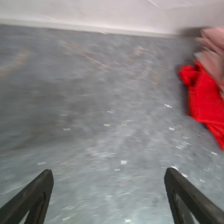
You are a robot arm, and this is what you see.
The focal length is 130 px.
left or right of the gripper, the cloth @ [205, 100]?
right
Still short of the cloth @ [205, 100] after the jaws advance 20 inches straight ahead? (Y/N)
N
